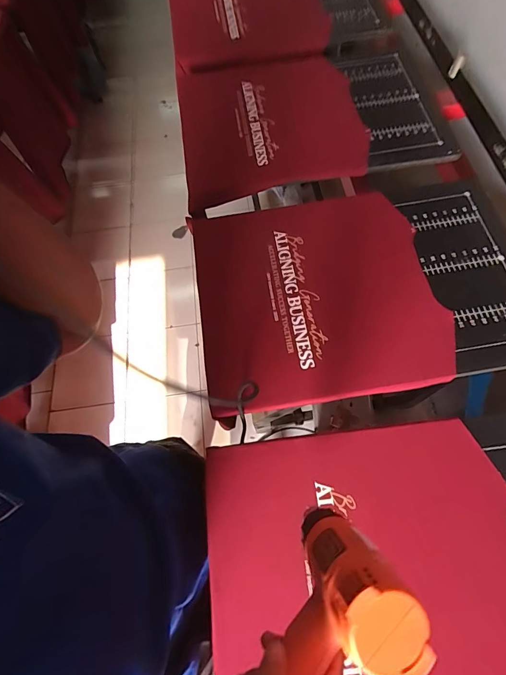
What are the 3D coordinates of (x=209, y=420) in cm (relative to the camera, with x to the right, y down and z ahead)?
(-18.0, 34.7, 154.4)

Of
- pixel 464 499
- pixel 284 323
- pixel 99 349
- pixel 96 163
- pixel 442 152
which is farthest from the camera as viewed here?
pixel 96 163

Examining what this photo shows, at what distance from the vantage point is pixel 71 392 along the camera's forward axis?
1.610m

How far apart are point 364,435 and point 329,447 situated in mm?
57

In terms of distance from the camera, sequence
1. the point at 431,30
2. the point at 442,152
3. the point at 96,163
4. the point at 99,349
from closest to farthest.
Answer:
the point at 442,152 < the point at 431,30 < the point at 99,349 < the point at 96,163

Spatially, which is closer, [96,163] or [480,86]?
[480,86]

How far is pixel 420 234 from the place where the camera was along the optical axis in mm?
702

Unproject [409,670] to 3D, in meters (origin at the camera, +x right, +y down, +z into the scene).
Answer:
(0.107, 0.227, 0.251)

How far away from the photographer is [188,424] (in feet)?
5.075

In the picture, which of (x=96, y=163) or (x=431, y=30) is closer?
(x=431, y=30)

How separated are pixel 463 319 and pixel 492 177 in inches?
14.93

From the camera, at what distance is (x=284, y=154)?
33.30 inches

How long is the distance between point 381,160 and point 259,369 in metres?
0.555

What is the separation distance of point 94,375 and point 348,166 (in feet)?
4.460

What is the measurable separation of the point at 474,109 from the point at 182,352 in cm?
134.4

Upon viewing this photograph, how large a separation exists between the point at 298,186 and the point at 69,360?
1.370 m

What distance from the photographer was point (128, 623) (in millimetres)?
322

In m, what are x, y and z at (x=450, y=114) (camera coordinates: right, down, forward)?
(0.505, -0.569, 0.900)

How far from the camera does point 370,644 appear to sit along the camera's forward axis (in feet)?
0.824

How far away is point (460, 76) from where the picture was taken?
862 mm

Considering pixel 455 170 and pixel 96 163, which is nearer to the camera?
pixel 455 170

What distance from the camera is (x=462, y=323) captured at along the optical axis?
0.618 m

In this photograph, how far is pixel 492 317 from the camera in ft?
2.018
